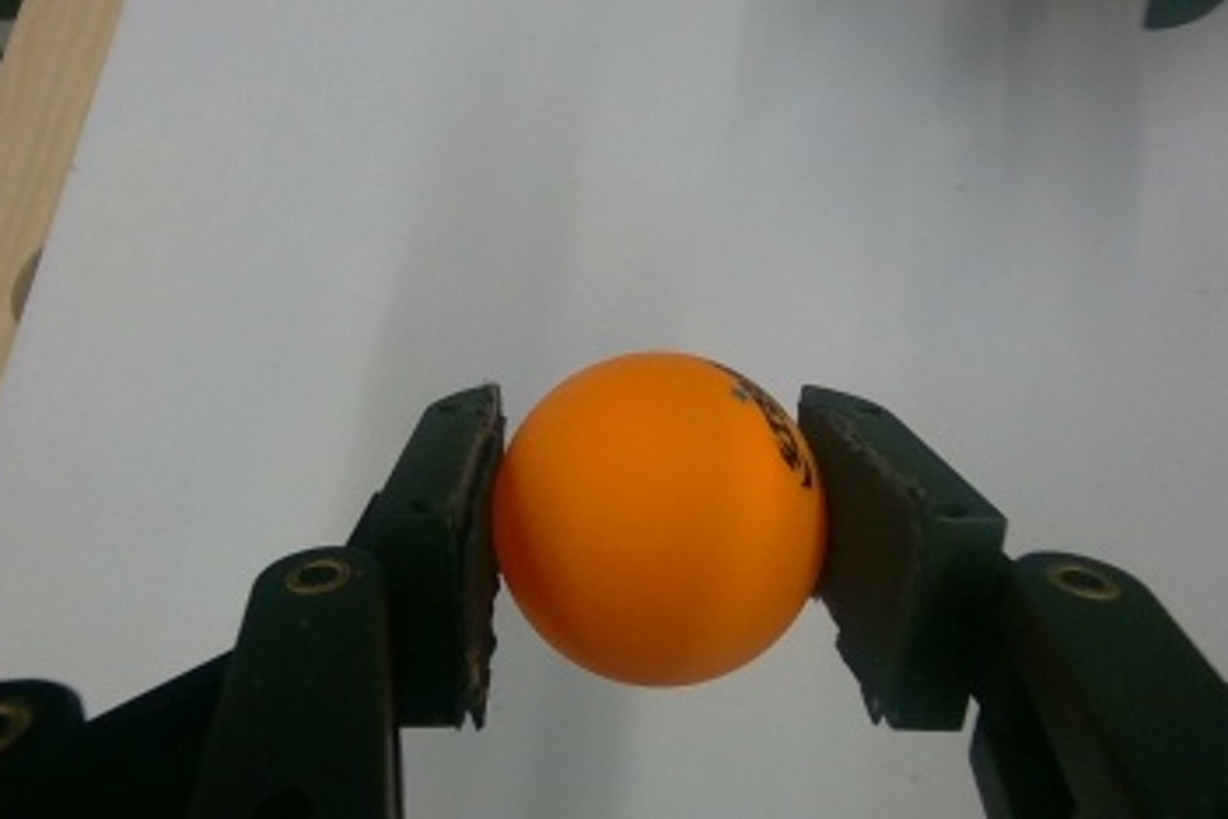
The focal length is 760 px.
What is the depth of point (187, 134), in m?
0.35
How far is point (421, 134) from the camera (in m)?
0.32
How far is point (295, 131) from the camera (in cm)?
33.4
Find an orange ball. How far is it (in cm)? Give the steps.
Pixel: (659, 505)
Edges: (659, 355), (659, 684)
Apparent size = 684 - 355 = 329 px
Real size: about 3.3 cm
Distance from the camera = focal length * real size / apparent size = 760 * 3.3 / 329 = 7.6 cm
